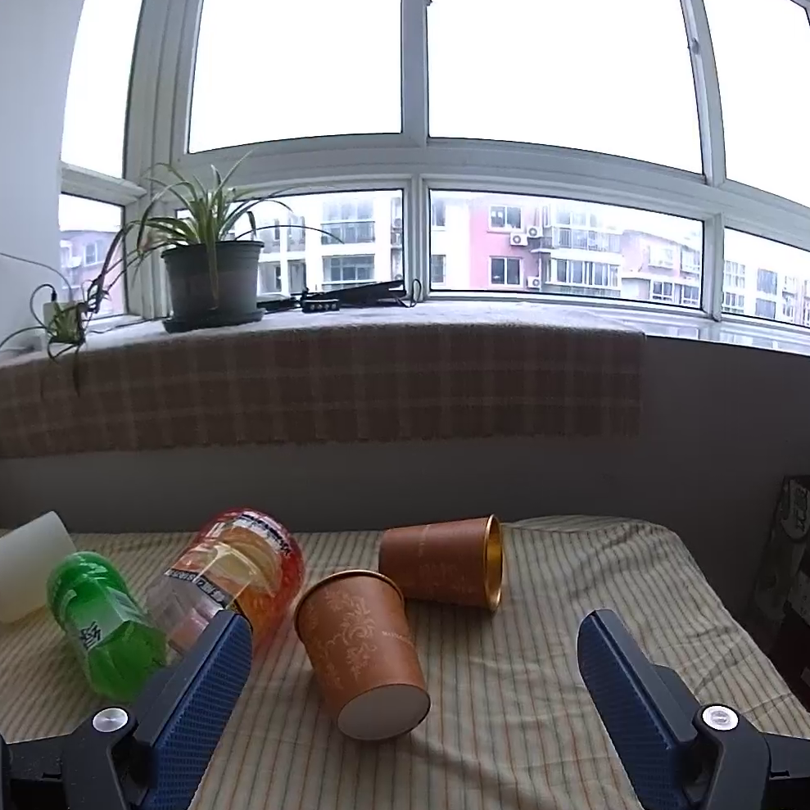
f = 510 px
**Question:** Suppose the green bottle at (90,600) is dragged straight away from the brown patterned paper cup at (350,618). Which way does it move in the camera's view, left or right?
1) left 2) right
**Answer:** 1) left

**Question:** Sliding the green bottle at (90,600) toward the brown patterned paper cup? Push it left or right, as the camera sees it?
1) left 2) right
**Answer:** 2) right

